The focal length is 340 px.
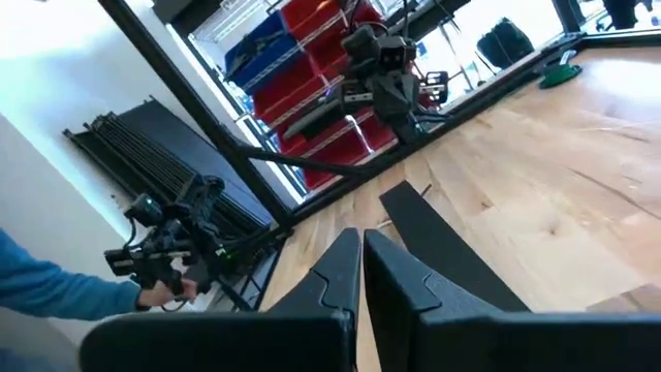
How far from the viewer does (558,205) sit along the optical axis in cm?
34.6

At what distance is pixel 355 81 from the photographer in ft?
1.848

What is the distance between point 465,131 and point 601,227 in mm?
404

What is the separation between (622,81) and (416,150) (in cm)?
36.9

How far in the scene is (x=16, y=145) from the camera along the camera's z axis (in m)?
2.252

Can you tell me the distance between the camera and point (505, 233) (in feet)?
1.175

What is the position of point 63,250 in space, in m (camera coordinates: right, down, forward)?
(-1.954, 0.459, 2.413)

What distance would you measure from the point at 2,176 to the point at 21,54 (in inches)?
34.87

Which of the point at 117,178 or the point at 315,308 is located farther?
the point at 117,178

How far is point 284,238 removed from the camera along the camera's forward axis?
2.691 feet

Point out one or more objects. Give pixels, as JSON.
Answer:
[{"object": "bins", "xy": [309, 76]}]

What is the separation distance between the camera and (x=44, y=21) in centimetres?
247.7

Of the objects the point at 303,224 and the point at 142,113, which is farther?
the point at 142,113

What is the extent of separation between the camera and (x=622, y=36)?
55.2cm

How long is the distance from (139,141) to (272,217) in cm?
247.0

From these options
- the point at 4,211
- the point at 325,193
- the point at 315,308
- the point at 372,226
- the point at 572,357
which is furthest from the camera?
the point at 4,211

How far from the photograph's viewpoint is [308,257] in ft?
2.049

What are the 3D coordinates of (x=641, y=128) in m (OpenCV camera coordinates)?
(0.343, -0.065, 0.365)
